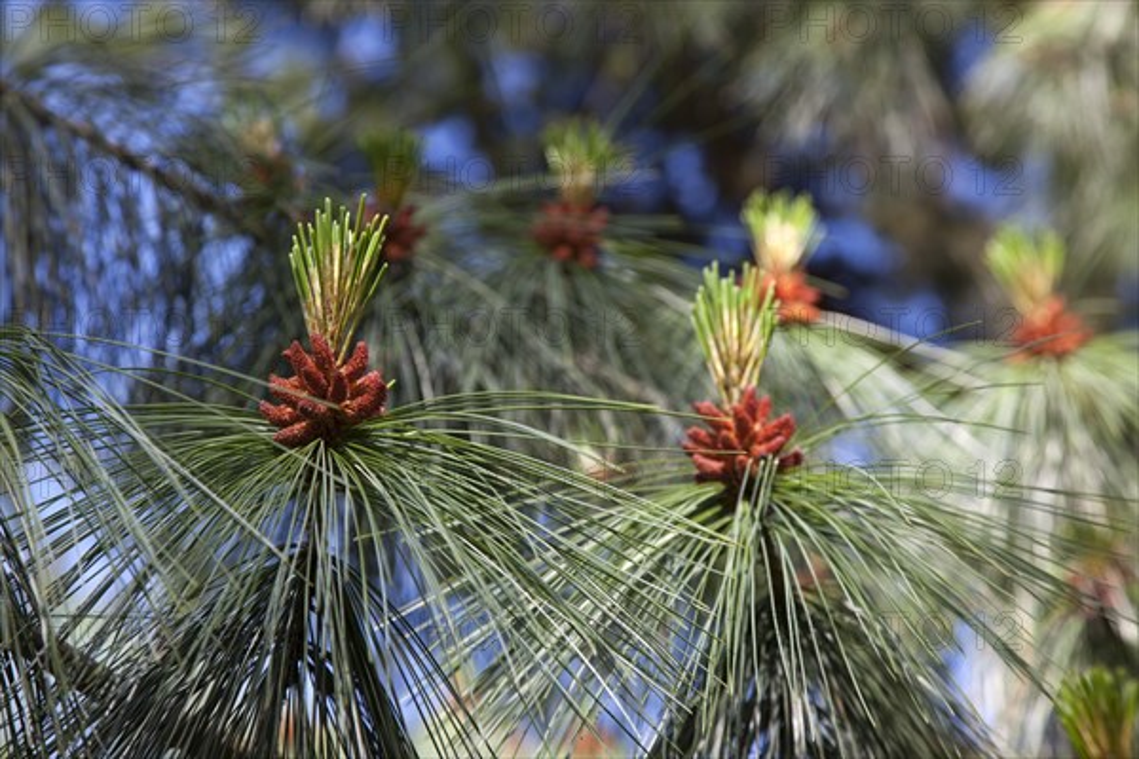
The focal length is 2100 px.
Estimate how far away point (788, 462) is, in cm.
112.7
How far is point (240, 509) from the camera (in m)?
0.967
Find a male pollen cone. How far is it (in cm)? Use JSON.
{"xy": [323, 393], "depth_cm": 100.9}
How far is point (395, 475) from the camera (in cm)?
99.9
